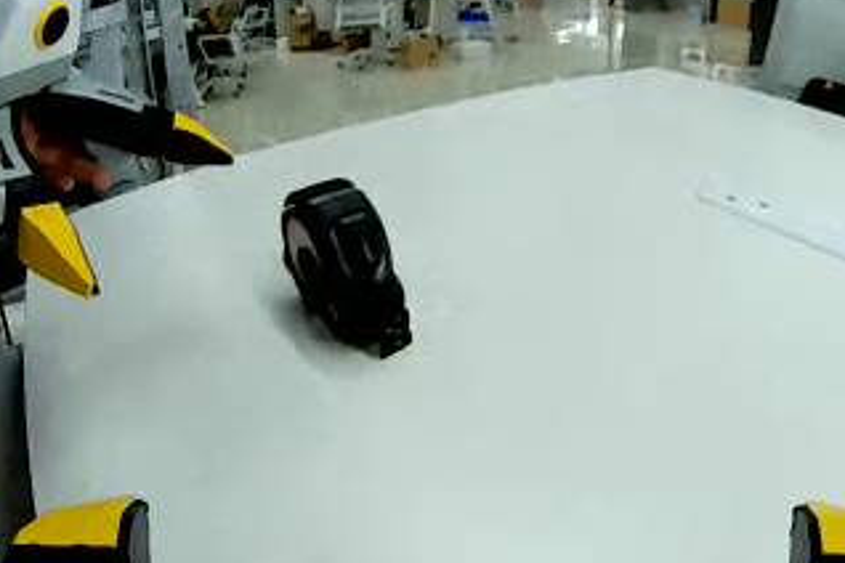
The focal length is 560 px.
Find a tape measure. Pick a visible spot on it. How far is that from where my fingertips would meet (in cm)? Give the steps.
Where the fingertips would meet: pixel (489, 493), depth ~ 12.5 cm
Tape measure: pixel (349, 258), depth ~ 31.2 cm
Forward = object depth - fingertip depth = 31.2 - 12.5 = 18.7 cm
Right of the fingertips ~ -7.4 cm
Down from the fingertips ~ -4.9 cm
Distance = sqrt(forward**2 + right**2 + down**2) = sqrt(18.7**2 + (-7.4)**2 + (-4.9)**2) = 20.7 cm
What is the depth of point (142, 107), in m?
0.285
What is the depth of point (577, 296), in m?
0.373
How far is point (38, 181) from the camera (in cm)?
20.1
